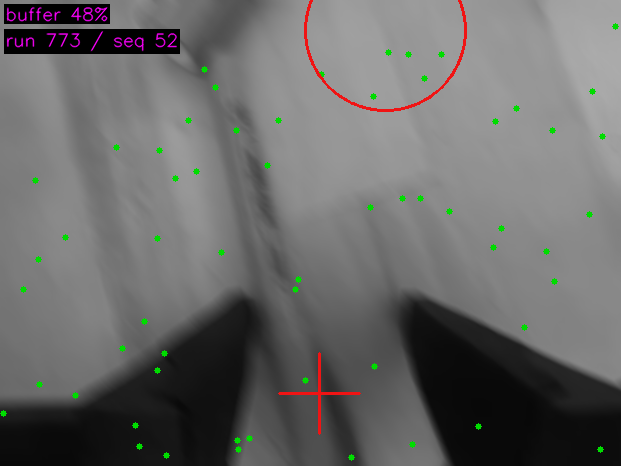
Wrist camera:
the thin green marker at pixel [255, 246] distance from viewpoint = 8.5 centimetres
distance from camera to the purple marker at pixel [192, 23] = 8.8 centimetres
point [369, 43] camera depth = 9.6 centimetres
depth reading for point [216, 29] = 9.2 centimetres
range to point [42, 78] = 9.1 centimetres
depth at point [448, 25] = 9.7 centimetres
